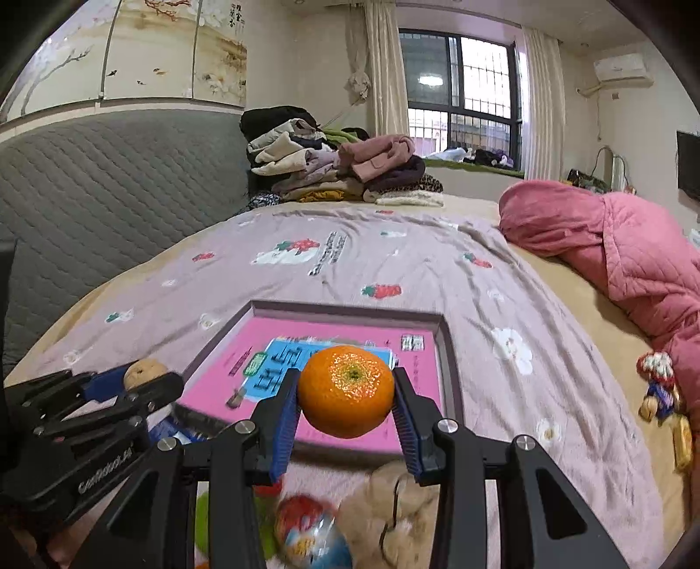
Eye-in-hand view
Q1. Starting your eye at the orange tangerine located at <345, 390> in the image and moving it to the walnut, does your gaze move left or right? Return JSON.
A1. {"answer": "left"}

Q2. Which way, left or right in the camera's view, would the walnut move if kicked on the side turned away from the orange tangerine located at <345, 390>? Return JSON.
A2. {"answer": "right"}

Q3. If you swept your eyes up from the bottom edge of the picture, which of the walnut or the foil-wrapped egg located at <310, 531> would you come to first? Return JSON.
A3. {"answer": "the foil-wrapped egg"}

